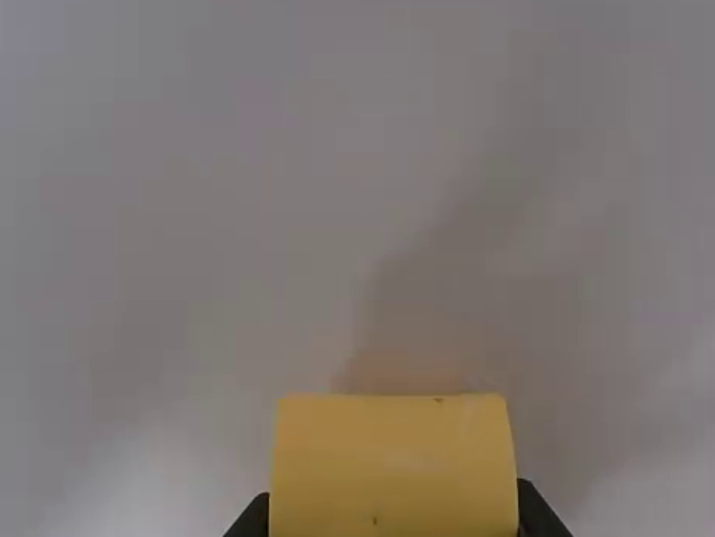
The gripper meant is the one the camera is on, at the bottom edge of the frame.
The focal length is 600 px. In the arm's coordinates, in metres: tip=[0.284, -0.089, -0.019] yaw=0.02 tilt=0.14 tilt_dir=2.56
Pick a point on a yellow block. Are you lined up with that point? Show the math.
Yellow block: pixel (394, 502)
Going straight down, the gripper lands at: (376, 523)
Error right in the image ≈ 0.003 m
Error up in the image ≈ 0.014 m
Image right, in the arm's axes = (cos(yaw), sin(yaw)) = (cos(0.02), sin(0.02)) = (1.000, 0.020)
Image up, in the arm's axes = (-sin(yaw), cos(yaw)) = (-0.020, 1.000)
Move = error right × image right + error up × image up = 0.003 × (1.000, 0.020) + 0.014 × (-0.020, 1.000) = (0.003, 0.014) m
Target = tip + move = (0.284, -0.089) + (0.003, 0.014) = (0.287, -0.075) m
Distance to move = √(0.003² + 0.014²) = 0.014 m
Lined up (within 0.02 m)? 0.014 < 0.02, so yes
